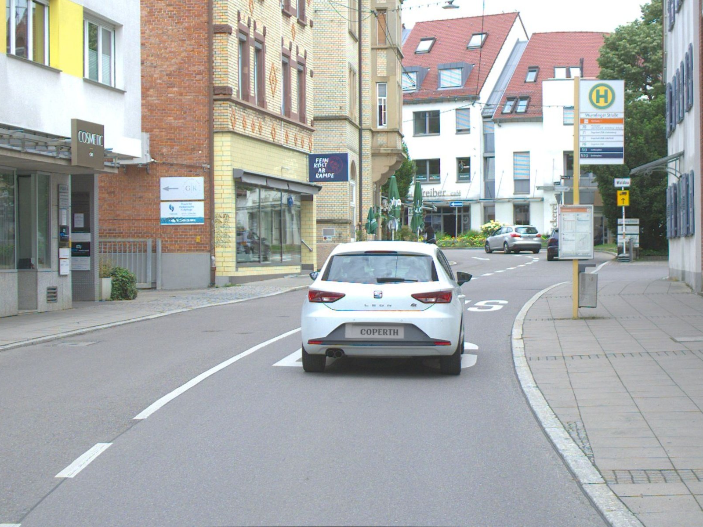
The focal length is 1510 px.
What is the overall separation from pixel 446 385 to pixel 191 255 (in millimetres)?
24927

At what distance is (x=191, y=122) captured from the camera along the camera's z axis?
39865mm

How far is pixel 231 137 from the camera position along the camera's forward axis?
39608 millimetres

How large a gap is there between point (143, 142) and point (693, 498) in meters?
24.4

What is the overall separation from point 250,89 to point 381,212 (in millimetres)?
19965

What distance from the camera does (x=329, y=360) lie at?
15.8m

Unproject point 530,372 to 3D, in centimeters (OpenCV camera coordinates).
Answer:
(199, 120, 1679)

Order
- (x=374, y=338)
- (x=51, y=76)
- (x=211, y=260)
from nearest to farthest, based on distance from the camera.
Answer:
(x=374, y=338), (x=51, y=76), (x=211, y=260)

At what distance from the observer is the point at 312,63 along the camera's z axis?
47.6 meters

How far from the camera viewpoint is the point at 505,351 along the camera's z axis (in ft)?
64.0

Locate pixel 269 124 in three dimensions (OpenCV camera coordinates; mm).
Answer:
(-2309, -3911, 42474)

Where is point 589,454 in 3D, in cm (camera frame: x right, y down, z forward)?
(170, 136, 1081)

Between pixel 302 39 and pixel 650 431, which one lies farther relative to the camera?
pixel 302 39

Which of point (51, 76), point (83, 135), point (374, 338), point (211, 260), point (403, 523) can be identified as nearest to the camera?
point (403, 523)

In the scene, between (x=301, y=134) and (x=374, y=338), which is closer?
(x=374, y=338)

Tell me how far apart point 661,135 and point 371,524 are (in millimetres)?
50442

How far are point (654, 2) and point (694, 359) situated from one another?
62.2 metres

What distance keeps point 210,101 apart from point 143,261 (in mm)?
4609

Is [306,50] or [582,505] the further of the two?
[306,50]

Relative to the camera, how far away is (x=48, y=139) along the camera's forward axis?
25326 millimetres

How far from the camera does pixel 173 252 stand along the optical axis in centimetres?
3979

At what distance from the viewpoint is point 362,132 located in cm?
5568

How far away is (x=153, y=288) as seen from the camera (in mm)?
34406
